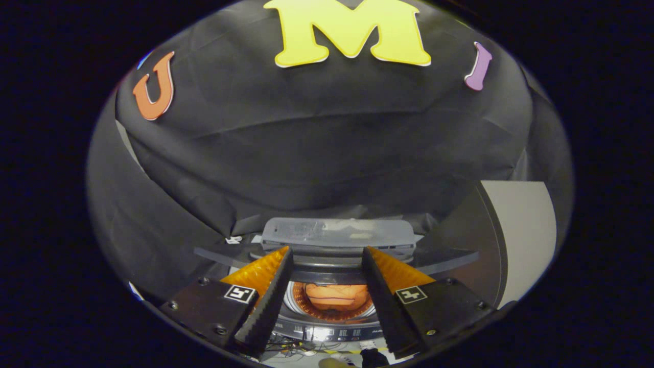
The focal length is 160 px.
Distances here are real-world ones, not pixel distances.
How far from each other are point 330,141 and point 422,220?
92.2cm

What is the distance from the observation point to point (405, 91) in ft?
1.045

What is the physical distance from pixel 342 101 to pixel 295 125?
14.5 cm

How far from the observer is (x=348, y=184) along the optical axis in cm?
68.2

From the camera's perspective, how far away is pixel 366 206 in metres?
0.916

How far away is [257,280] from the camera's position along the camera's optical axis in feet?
0.282

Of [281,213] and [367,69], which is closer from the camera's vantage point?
[367,69]

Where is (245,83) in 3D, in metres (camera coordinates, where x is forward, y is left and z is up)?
(0.276, 0.208, 0.286)

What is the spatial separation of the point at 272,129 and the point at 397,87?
14.10 inches

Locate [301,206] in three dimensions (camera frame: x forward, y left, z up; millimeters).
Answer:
(857, 158, -121)

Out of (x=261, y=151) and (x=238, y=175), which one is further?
(x=238, y=175)

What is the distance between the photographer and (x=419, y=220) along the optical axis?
3.261 feet

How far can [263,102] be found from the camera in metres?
0.336

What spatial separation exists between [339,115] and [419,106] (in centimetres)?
23.0

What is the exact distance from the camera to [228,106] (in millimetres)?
322

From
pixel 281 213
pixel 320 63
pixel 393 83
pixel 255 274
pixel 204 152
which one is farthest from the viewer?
pixel 281 213

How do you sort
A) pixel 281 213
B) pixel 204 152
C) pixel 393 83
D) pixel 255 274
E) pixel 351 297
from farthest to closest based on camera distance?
pixel 281 213
pixel 351 297
pixel 204 152
pixel 393 83
pixel 255 274

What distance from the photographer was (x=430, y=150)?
51.5 cm

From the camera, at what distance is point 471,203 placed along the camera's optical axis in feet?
0.643

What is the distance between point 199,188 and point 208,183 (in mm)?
92

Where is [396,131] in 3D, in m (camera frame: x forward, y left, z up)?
(0.438, -0.193, 0.188)

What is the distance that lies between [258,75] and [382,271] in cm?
45.5
